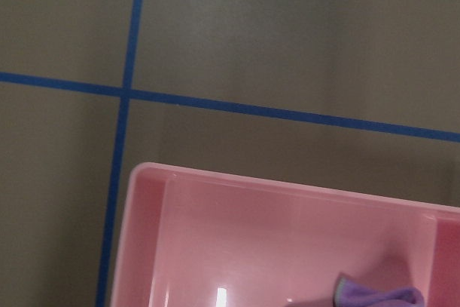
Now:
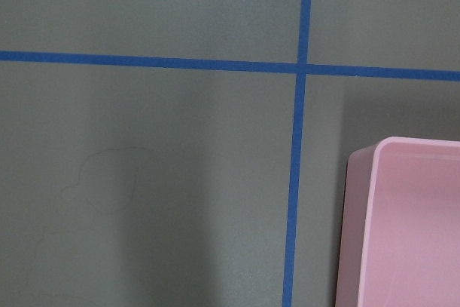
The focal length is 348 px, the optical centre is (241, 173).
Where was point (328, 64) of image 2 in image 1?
[151, 91]
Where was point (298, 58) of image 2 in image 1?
[123, 83]
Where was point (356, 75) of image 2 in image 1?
[177, 104]
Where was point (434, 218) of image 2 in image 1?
[242, 243]
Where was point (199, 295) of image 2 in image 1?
[9, 306]
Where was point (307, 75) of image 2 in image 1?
[130, 100]
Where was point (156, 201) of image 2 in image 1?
out of view
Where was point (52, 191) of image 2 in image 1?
out of view
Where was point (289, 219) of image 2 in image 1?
[104, 236]
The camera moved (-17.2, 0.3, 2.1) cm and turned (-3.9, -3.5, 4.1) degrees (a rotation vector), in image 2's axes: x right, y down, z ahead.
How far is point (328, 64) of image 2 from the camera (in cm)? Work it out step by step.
Same point in image 1: (151, 91)
Lens distortion: small
Corrected for the turn = (151, 91) rotated by (3.9, 3.5, -4.1) degrees = (165, 73)
Parallax in x = 165 − 328 = -163 px
Pixels from centre = 165 − 241 = -76 px
Depth = (focal length × move right − pixels from centre × move ahead) / parallax = (348 × (-17.2) − (-76) × 2.1) / (-163) = (-5985.6 − (-159.6)) / (-163) = -5826 / (-163) = 35.7 cm
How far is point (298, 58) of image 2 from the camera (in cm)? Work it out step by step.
Same point in image 1: (123, 83)
Lens distortion: small
Corrected for the turn = (123, 83) rotated by (3.9, 3.5, -4.1) degrees = (137, 67)
Parallax in x = 137 − 298 = -161 px
Pixels from centre = 137 − 241 = -104 px
Depth = (focal length × move right − pixels from centre × move ahead) / parallax = (348 × (-17.2) − (-104) × 2.1) / (-161) = (-5985.6 − (-218.4)) / (-161) = -5767.2 / (-161) = 35.8 cm
